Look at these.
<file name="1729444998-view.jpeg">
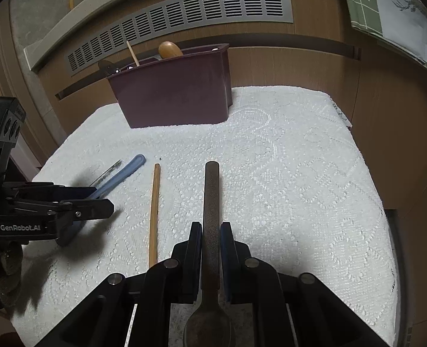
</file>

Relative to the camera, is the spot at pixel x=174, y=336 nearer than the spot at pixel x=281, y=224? yes
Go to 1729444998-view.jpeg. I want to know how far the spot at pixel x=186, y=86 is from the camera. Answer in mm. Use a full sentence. The depth of the spot at pixel x=186, y=86 is 223 mm.
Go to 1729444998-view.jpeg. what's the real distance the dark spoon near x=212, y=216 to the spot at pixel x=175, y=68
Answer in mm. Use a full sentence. The distance from the dark spoon near x=212, y=216 to the spot at pixel x=175, y=68 is 189 mm.
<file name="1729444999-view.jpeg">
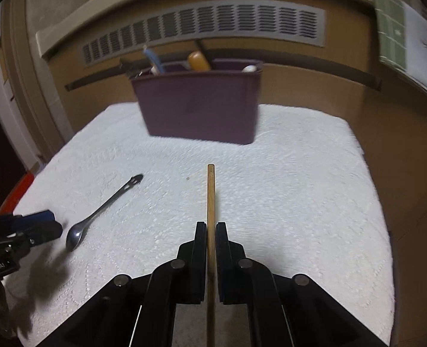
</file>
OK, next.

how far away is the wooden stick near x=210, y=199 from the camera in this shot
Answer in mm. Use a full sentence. Along the camera's viewing axis, the wooden stick near x=210, y=199 is 140 mm out.
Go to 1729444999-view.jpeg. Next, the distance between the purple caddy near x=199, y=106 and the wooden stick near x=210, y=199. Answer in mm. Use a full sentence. The wooden stick near x=210, y=199 lies at a distance from the purple caddy near x=199, y=106 of about 143 mm.
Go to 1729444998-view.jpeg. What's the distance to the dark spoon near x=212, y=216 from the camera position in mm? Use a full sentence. The camera is separated from the dark spoon near x=212, y=216 by 127 mm.
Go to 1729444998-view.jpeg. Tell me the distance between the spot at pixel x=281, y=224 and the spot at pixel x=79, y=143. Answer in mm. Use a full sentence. The real-world distance between the spot at pixel x=281, y=224 and the spot at pixel x=79, y=143 is approximately 396 mm.
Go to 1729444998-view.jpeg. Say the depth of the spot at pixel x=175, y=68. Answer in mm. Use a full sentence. The range from the camera to the spot at pixel x=175, y=68 is 205 mm.
